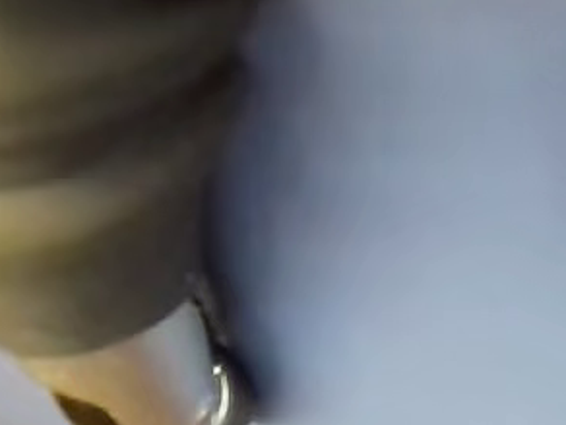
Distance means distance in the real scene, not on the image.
What is the direct line distance between pixel column 262, row 150 and pixel column 328, row 389?
Approximately 3.7 cm.
What is the direct line distance between pixel column 365, row 183 and pixel column 45, row 309?
Approximately 3.8 cm.
What is the direct line distance between pixel column 450, row 130 and pixel column 22, row 154?
Approximately 3.7 cm.
Work out how far pixel column 450, row 130 is from the camera's viewpoint.
It's roughly 5.3 cm from the lens.
What's the distance to pixel column 262, row 150 from the camera position?
Looks like 6.9 cm.
